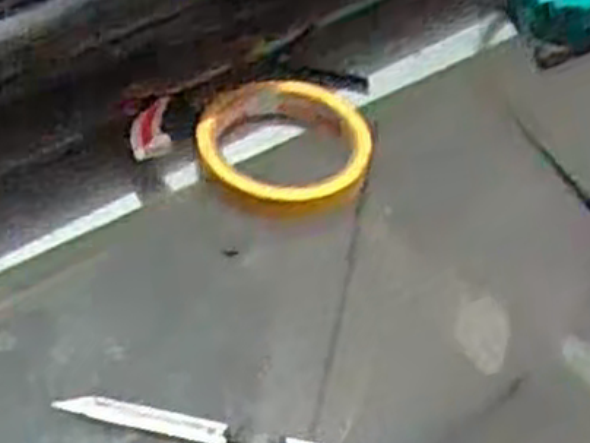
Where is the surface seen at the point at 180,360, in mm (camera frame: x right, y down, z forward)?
(-55, 67, 540)

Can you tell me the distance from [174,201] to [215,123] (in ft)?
0.167

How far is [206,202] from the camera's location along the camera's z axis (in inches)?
23.30

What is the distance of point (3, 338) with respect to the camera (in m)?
0.537

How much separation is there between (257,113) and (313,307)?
0.122 metres

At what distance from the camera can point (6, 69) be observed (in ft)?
1.863

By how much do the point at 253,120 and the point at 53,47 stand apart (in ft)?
0.396

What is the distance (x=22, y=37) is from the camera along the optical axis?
1.863 ft

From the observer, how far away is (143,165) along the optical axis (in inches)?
23.52

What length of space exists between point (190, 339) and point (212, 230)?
6.2 centimetres

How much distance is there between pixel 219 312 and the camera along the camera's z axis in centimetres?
55.8

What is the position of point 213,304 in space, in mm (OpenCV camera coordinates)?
(-40, 41, 559)

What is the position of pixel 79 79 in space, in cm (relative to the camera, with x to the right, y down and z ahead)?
(-11.1, -7.3, 58.2)

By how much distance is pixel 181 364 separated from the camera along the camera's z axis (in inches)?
21.18

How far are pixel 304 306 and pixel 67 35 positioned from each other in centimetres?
18.3

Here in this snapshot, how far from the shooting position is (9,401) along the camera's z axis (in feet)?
1.687

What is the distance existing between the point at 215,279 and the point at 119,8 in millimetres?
148

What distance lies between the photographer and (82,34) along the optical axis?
1.896 ft
